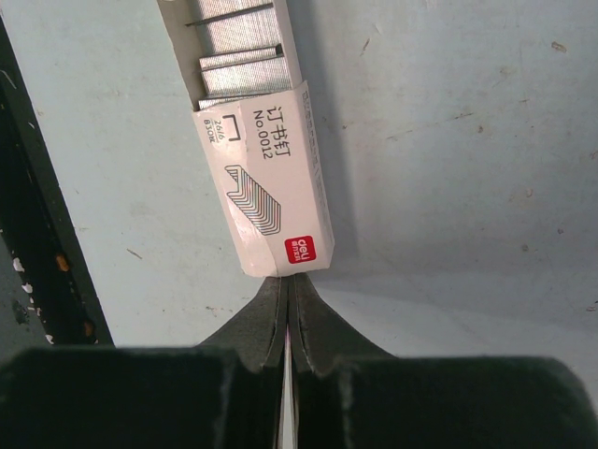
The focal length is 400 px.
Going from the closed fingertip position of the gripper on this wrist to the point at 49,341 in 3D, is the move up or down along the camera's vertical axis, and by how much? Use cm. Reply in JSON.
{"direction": "down", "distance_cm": 4.3}

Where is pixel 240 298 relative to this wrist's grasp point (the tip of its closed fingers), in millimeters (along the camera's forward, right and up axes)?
(14, -20, -13)

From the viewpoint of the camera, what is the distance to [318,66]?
0.11 meters

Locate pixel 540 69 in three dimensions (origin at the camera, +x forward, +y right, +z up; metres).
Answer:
(0.102, 0.061, 0.039)

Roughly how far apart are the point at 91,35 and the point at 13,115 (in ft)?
0.23

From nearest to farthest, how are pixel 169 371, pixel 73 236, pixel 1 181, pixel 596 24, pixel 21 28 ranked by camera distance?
pixel 169 371 → pixel 596 24 → pixel 21 28 → pixel 1 181 → pixel 73 236

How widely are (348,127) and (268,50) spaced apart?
0.106 feet

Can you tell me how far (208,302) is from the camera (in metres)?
0.17

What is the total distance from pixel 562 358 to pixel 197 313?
0.470 ft

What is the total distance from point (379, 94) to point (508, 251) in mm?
66

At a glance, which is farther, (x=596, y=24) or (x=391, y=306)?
(x=391, y=306)

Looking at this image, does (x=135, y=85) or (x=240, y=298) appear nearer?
(x=135, y=85)

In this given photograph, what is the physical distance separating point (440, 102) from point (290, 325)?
0.07 meters

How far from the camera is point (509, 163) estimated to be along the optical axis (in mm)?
116

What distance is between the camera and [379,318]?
0.509ft

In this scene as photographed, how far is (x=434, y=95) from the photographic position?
11.0cm

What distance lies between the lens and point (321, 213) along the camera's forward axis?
0.383 feet

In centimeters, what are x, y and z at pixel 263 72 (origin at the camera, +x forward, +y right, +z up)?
(10.3, -0.9, 3.9)

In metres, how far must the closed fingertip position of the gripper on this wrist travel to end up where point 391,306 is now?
0.04

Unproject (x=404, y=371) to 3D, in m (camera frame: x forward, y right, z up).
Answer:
(0.033, 0.009, -0.012)

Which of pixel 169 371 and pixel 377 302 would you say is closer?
pixel 169 371

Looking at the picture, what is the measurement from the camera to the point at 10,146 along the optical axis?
16.4 centimetres

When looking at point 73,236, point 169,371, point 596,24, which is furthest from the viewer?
point 73,236

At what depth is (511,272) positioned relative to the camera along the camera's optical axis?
0.13 metres

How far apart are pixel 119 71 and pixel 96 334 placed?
158mm

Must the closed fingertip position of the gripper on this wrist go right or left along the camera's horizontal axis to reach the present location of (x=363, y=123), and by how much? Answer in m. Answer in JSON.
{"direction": "right", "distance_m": 0.023}

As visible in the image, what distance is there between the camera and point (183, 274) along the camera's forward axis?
0.535ft
